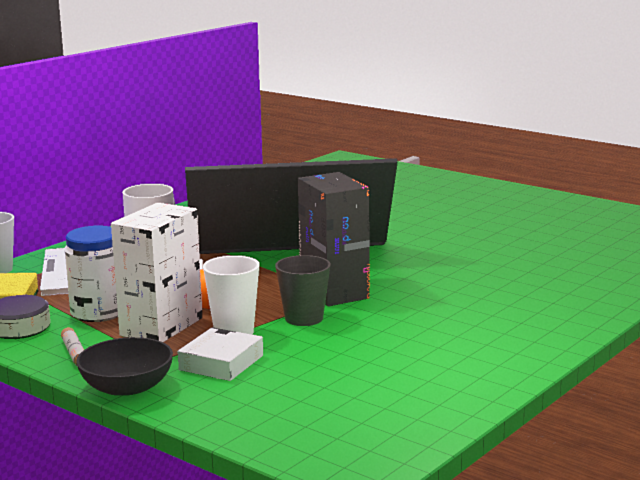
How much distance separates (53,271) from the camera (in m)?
1.80

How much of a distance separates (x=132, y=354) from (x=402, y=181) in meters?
0.94

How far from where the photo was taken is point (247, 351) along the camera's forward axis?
4.838 feet

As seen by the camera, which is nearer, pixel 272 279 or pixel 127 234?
pixel 127 234

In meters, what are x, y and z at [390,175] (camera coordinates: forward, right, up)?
(1.785, 0.109, 0.100)

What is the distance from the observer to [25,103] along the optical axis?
2144 millimetres

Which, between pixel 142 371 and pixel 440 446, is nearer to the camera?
pixel 440 446

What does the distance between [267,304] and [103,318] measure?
0.773 ft

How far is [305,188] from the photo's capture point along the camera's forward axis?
1.68 m

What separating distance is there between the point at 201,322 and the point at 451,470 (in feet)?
1.62

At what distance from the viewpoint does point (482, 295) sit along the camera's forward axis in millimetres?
1705

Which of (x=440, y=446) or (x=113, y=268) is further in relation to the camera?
(x=113, y=268)

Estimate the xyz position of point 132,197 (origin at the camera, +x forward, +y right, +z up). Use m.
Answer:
(1.837, -0.298, 0.067)

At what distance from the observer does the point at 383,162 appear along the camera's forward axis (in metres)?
1.76

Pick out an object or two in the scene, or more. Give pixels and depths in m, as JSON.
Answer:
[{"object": "can", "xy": [23, 316], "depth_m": 1.571}, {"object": "bowl", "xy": [124, 364], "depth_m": 1.471}]

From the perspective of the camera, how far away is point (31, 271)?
1833 millimetres

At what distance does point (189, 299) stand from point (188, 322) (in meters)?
0.03

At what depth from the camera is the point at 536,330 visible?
1580 mm
